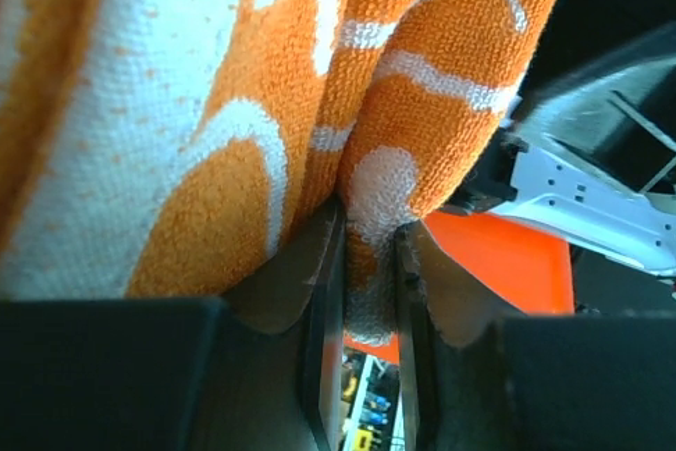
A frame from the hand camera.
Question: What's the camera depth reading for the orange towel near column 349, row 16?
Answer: approx. 11 centimetres

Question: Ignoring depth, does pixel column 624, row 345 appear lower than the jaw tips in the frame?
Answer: yes

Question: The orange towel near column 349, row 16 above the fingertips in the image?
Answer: yes

